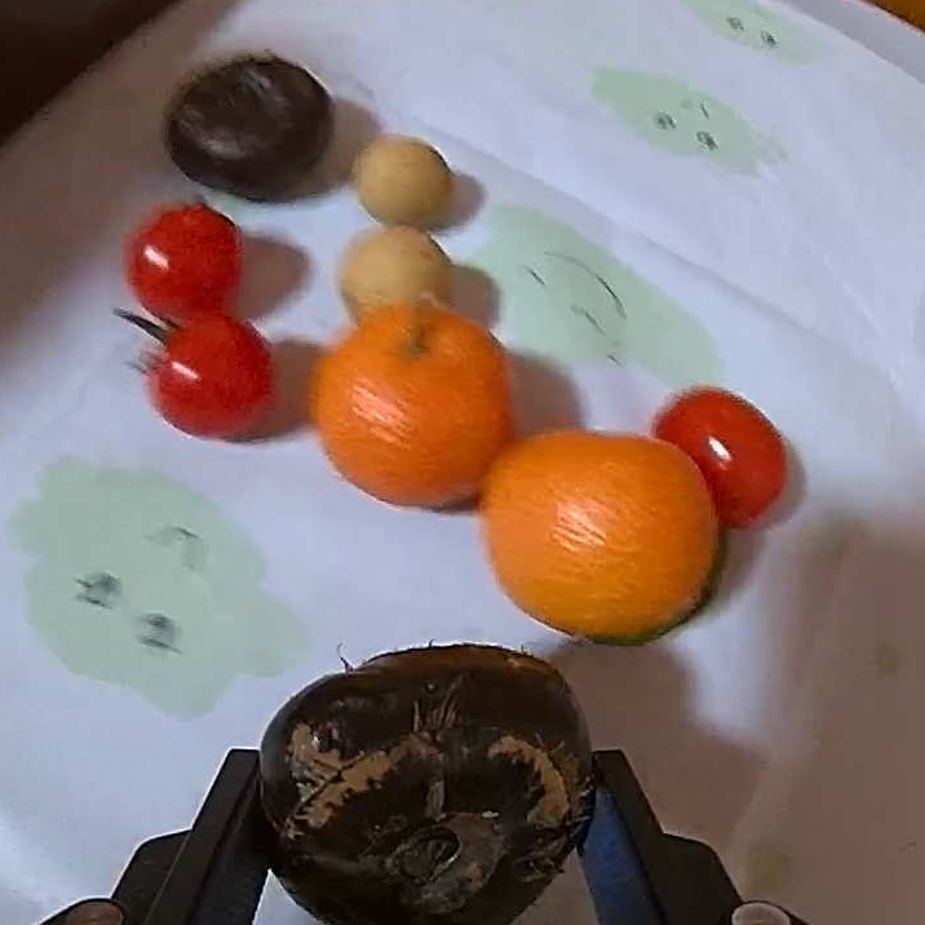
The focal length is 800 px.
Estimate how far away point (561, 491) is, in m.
0.13
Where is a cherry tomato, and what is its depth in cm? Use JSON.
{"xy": [738, 451], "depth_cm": 15.1}
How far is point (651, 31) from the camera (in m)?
0.24
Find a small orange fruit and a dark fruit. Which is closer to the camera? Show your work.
Small orange fruit: pixel (408, 398), depth ≈ 13.7 cm
Dark fruit: pixel (429, 783), depth ≈ 9.4 cm
Compare the depths: 9.4 < 13.7
Answer: dark fruit
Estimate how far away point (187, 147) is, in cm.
18.0
